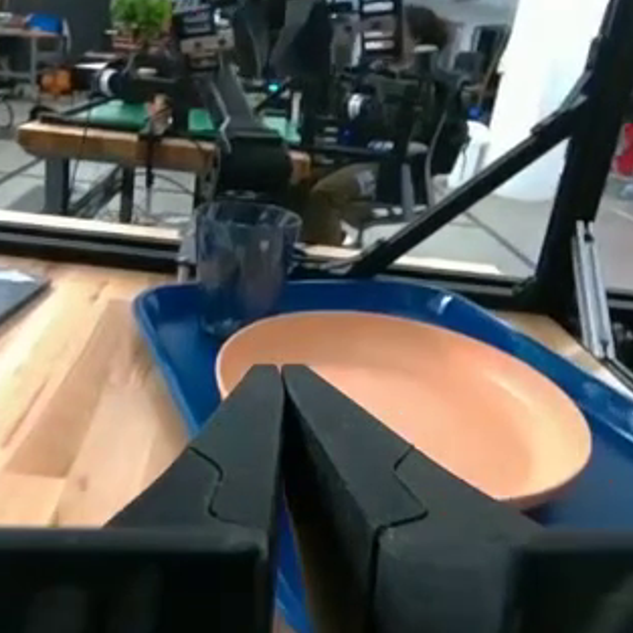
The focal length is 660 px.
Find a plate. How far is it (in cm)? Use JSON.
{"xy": [484, 415], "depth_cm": 48.0}
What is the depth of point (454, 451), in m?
0.44
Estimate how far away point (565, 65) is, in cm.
434.1
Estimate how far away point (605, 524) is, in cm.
39.0
